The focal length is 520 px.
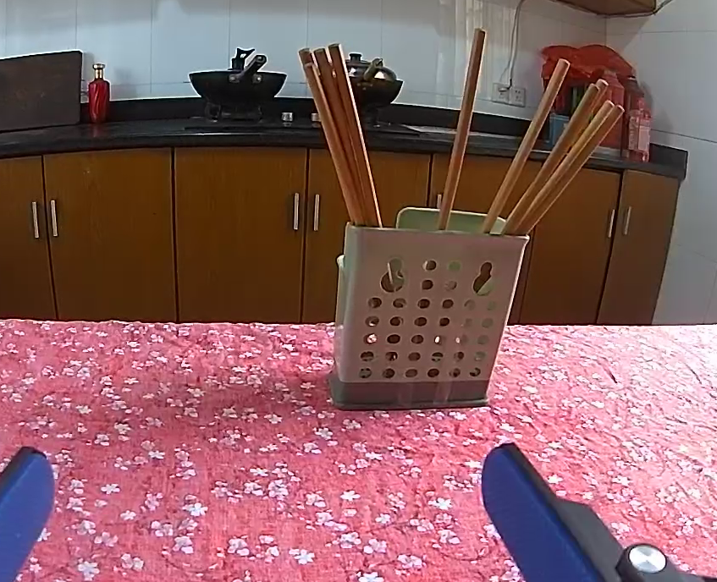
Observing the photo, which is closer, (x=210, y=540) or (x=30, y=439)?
(x=210, y=540)

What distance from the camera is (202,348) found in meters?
0.450

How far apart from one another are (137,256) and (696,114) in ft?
6.940

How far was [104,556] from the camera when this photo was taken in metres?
0.218

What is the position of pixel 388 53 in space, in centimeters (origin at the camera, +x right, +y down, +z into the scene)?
(14.3, -92.8, 190.2)

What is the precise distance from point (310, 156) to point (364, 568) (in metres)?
1.288

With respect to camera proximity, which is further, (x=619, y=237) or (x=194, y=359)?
(x=619, y=237)

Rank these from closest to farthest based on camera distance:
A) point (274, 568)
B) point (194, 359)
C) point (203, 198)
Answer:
1. point (274, 568)
2. point (194, 359)
3. point (203, 198)

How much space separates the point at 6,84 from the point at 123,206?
84.3 centimetres

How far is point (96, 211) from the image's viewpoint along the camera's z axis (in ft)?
4.255

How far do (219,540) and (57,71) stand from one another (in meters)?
1.886

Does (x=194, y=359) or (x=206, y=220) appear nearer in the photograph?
(x=194, y=359)

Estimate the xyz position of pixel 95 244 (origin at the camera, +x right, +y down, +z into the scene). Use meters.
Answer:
(-0.734, -0.136, 1.328)

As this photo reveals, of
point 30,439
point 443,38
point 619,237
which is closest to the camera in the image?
point 30,439

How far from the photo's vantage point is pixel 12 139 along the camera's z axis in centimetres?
128.7

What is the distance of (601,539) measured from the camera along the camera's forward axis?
0.077m

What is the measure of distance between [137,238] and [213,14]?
94.7 cm

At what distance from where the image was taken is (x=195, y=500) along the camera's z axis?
272 mm

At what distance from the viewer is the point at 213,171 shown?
4.450 ft

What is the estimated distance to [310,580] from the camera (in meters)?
0.231

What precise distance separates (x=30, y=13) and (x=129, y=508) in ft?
6.619

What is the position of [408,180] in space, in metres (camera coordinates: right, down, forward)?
(0.153, -0.324, 1.516)

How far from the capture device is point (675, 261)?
187.3 cm
